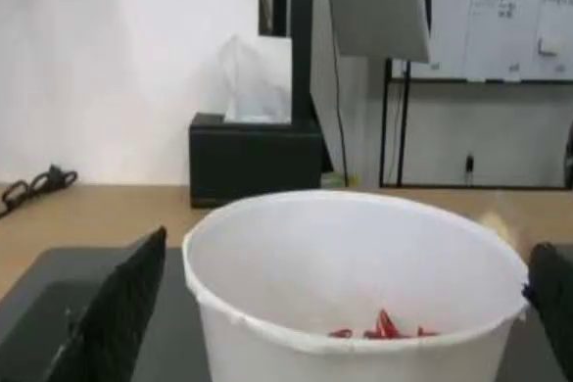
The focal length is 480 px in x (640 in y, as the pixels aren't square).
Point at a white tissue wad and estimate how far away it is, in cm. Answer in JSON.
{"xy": [259, 63], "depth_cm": 72.0}
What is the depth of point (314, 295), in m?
0.416
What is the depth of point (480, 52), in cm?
284.4
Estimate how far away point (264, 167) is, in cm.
71.7
